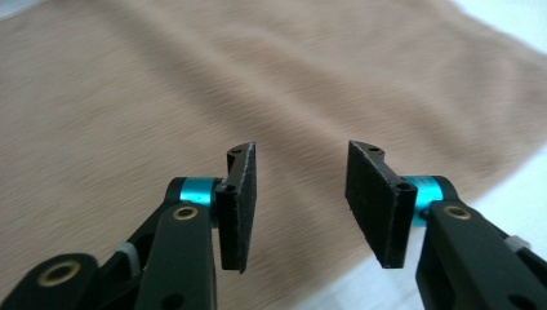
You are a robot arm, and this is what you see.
The vector from the surface at (323,137) to the towel at (195,97) has a length of 10cm.
The z-distance from the camera to the towel at (195,97) is 20cm.
The difference in camera distance, the surface at (139,26) minus the surface at (323,137), is 7cm.
The actual distance between the surface at (481,107) and the surface at (484,155) is close to 4cm.
The surface at (484,155) appears at a camera distance of 17cm.
Along the camera's viewing axis, the surface at (443,264) is 6cm out.
The surface at (240,27) has a depth from the camera of 24cm.
The surface at (481,107) appears at a camera distance of 18cm.
